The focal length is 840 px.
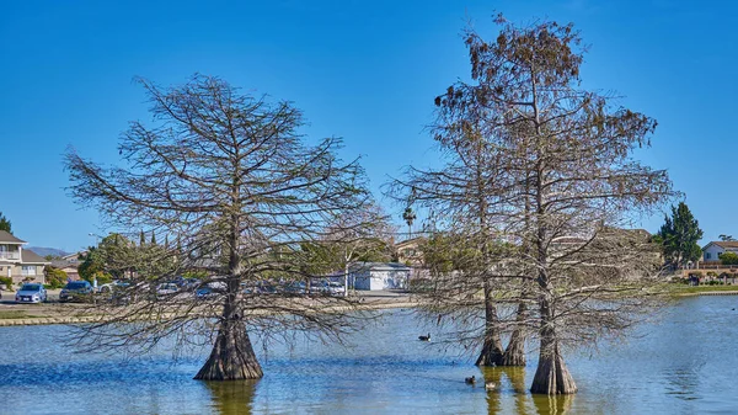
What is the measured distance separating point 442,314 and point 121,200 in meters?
9.28

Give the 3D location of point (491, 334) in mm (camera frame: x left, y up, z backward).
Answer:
(-3006, -3112, -20672)

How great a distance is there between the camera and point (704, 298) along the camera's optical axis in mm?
71000

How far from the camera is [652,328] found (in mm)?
39969

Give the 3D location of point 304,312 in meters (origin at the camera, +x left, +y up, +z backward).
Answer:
(1.80, -2.91, -23.42)

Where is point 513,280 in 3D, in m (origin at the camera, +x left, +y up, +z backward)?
(-3.61, -1.81, -21.05)

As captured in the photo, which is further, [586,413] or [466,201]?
[466,201]

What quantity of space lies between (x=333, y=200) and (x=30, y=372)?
11.1 m

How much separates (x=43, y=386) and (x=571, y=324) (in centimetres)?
1440

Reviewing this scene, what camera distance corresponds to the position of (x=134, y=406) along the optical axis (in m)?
20.0

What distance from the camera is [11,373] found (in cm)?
2569

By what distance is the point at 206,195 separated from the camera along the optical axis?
2350 cm

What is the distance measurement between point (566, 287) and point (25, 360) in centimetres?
1881

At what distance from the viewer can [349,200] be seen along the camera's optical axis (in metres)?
23.7

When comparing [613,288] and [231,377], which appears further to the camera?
[231,377]

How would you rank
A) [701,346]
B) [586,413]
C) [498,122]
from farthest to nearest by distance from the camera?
1. [701,346]
2. [498,122]
3. [586,413]

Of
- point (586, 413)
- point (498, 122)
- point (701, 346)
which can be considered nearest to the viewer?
point (586, 413)

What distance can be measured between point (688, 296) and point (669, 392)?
55244 millimetres

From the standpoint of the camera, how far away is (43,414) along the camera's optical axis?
19172 millimetres

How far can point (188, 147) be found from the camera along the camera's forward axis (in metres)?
23.4

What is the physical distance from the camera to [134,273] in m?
24.0

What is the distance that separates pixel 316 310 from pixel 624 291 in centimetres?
838
